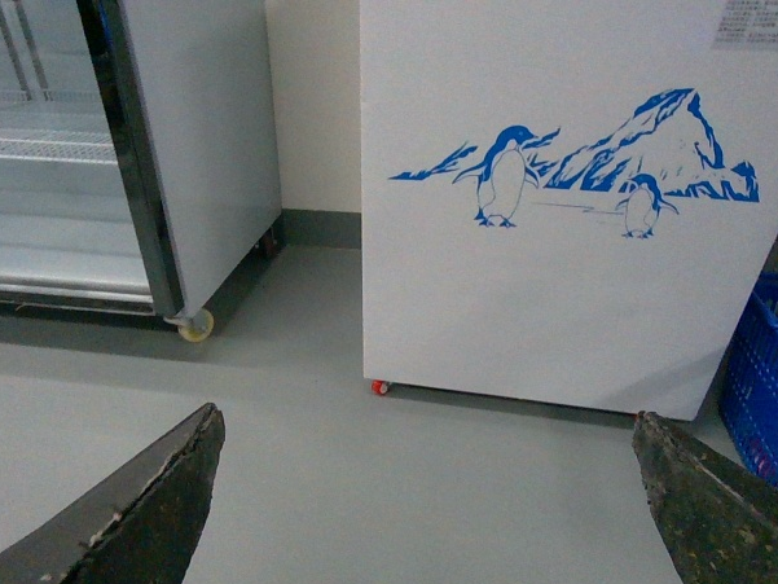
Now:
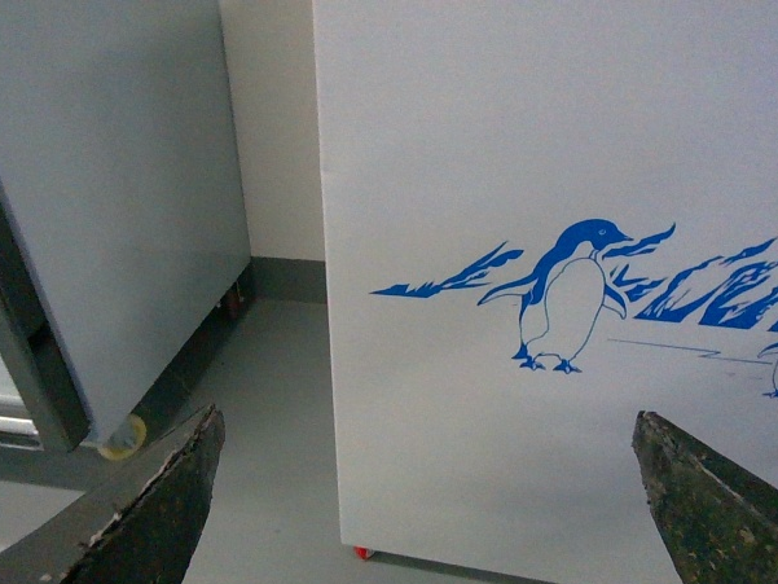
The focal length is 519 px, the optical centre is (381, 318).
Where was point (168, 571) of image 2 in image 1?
on the gripper
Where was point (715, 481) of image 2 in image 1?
on the gripper
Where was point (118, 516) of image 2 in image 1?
on the gripper
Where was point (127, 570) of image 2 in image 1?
on the gripper
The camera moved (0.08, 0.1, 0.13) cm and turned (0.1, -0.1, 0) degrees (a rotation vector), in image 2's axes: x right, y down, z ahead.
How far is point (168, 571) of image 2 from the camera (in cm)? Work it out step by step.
Match in image 1: it moves with the camera, so can't triangulate
Estimated depth ≈ 8.1 cm
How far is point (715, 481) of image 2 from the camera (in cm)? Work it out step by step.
Match in image 1: it moves with the camera, so can't triangulate
Estimated depth ≈ 7.8 cm
